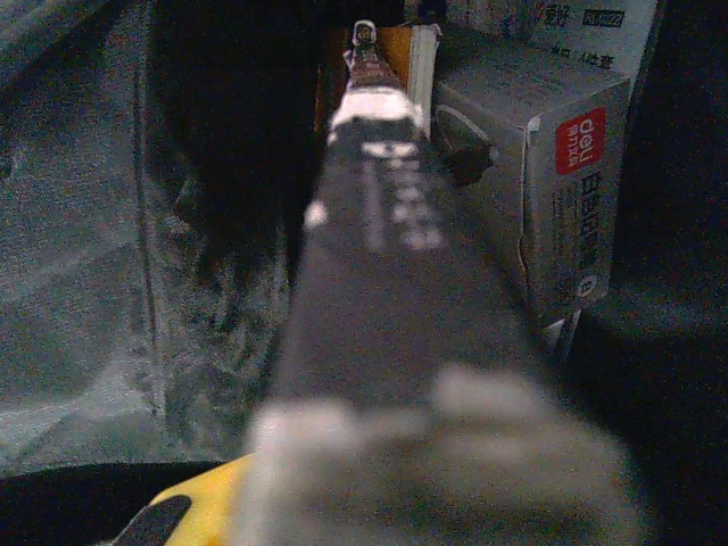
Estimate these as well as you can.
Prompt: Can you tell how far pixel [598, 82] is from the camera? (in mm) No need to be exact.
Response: 128 mm

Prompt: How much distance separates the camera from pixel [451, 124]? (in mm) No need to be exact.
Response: 154 mm

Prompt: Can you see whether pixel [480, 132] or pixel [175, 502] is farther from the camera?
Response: pixel [480, 132]

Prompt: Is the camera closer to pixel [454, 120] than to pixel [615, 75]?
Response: nope

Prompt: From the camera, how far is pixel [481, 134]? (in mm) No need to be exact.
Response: 141 mm

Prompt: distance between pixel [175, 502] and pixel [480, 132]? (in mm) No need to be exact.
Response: 128 mm

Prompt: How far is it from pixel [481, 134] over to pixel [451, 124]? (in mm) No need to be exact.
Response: 17 mm

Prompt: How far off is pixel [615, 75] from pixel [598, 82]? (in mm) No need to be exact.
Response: 7 mm

